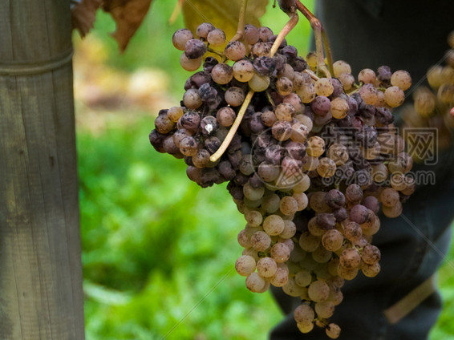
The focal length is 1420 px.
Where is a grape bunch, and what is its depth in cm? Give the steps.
Location: (292, 159)
Edges: (208, 22), (355, 273)
Span in pixels = sqrt((355 - 208)**2 + (273 - 22)**2) = 291 px
Real span ~ 16.5 cm
Distance = focal length * real span / span in pixels = 1420 * 16.5 / 291 = 80.5 cm
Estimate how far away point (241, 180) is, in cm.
79.5
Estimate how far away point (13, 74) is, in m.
0.893
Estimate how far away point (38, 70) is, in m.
0.899
